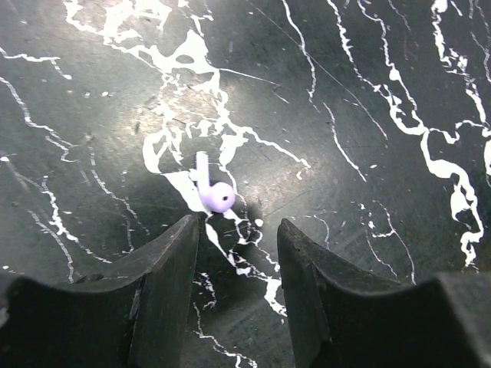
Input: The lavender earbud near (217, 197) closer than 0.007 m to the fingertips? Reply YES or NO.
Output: NO
